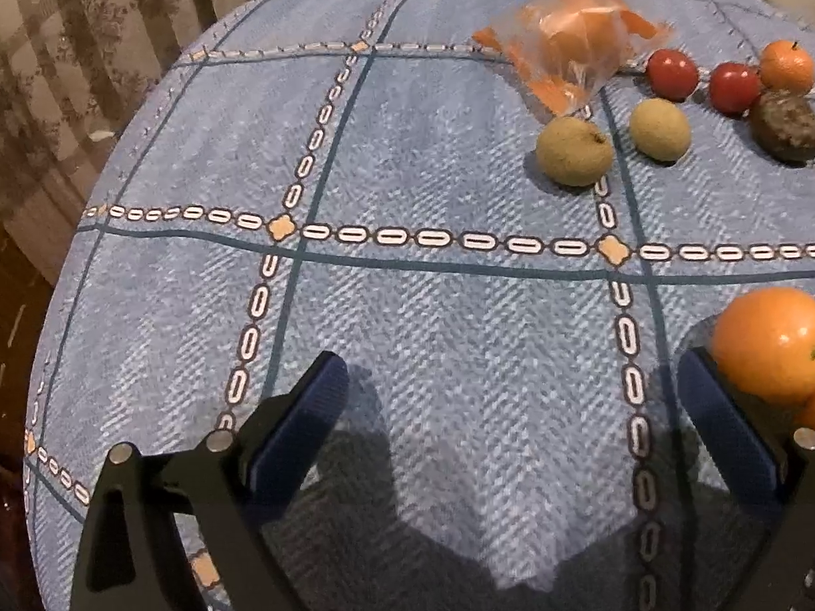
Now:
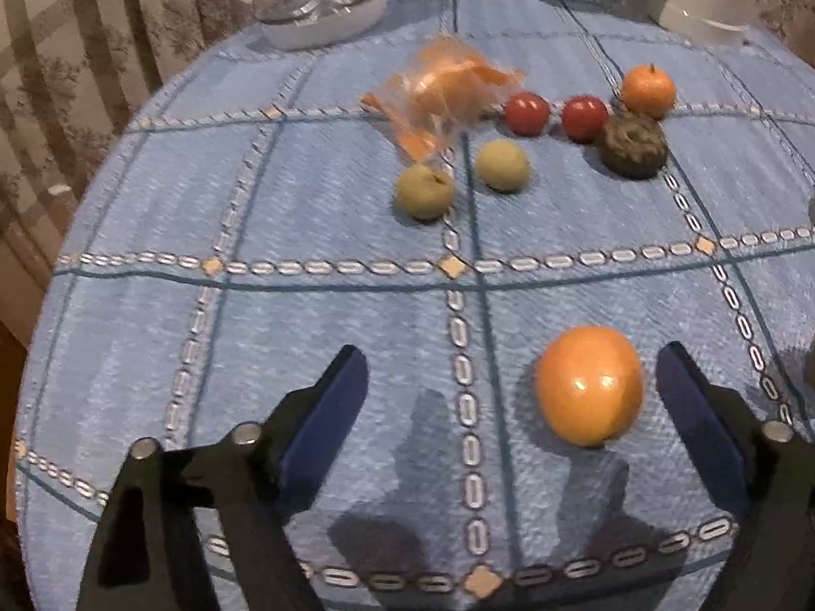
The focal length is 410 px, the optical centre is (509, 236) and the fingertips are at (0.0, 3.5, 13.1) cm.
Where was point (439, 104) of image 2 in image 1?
[582, 49]
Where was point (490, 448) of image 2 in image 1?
[668, 486]
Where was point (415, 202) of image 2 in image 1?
[565, 163]
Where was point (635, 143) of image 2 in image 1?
[792, 124]
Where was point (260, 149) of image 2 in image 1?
[345, 85]
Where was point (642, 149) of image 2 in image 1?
[800, 132]
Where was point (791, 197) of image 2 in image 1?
out of view
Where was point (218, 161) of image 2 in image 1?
[290, 99]
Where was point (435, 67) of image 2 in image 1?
[575, 6]
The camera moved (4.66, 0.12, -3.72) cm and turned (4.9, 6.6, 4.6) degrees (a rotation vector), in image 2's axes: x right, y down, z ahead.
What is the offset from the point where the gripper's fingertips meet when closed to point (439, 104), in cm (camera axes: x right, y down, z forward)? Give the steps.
Same point in image 1: (582, 49)
Lens distortion: too large to triangulate
Depth by eye ≈ 22.5 cm
Right of the camera ≈ -4.1 cm
Down from the camera ≈ -7.6 cm
Offset = (right, down, depth) - fingertips = (-4.1, -7.6, 22.5) - (0.0, 3.5, 13.1) = (-4.1, -11.1, 9.4) cm
Between the fingers? no
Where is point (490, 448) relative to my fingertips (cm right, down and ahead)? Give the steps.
Same point in image 1: (668, 486)
Lens distortion: too large to triangulate
Depth by eye ≈ 13.0 cm
Right of the camera ≈ -0.7 cm
Down from the camera ≈ 7.5 cm
Offset = (right, down, depth) - fingertips = (-0.7, 7.5, 13.0) - (0.0, 3.5, 13.1) = (-0.7, 4.0, -0.1) cm
Between the fingers? no
